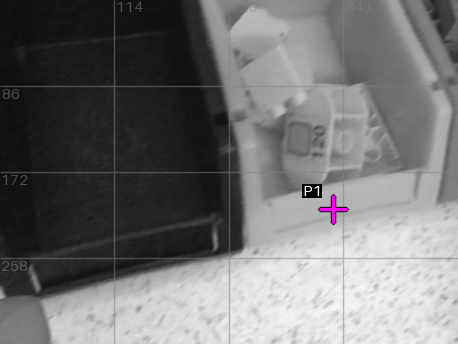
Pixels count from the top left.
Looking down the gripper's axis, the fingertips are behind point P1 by 164 mm.
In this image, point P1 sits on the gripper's right.
